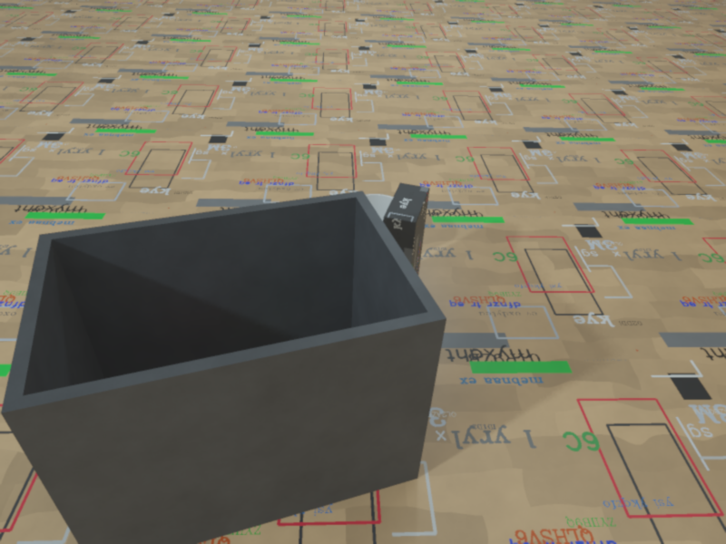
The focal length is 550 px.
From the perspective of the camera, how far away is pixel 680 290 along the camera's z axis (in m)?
0.806

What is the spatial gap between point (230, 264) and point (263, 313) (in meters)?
0.079

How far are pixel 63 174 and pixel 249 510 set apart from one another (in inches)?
31.13

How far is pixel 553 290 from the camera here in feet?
2.609

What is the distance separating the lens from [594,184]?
1.055 m

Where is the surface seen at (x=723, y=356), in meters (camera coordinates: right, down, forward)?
(0.463, 0.109, 0.702)

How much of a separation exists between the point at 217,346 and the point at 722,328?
0.666m

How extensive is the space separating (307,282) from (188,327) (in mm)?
135

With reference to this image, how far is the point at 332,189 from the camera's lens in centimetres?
100.2

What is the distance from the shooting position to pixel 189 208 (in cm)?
93.1

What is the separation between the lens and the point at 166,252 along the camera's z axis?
52.0 centimetres

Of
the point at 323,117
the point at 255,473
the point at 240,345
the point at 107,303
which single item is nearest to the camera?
the point at 255,473

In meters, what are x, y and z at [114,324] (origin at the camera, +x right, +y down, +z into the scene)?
(-0.250, 0.052, 0.550)

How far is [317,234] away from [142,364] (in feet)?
0.783

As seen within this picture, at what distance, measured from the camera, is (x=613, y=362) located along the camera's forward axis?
0.688m

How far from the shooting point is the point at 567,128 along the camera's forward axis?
4.147 ft

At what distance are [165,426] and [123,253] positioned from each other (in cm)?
19.2

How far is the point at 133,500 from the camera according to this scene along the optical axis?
426 mm

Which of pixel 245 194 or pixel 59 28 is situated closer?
pixel 245 194

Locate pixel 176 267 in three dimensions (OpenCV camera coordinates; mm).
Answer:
(-182, -4, 534)

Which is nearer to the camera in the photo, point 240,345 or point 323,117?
point 240,345

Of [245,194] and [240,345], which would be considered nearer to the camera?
[240,345]

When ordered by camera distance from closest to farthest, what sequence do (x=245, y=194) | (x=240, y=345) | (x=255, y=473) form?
(x=255, y=473), (x=240, y=345), (x=245, y=194)
